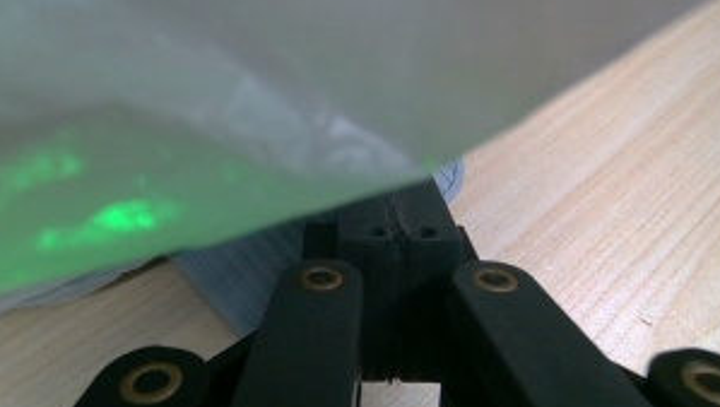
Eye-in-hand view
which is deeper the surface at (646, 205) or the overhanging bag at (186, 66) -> the surface at (646, 205)
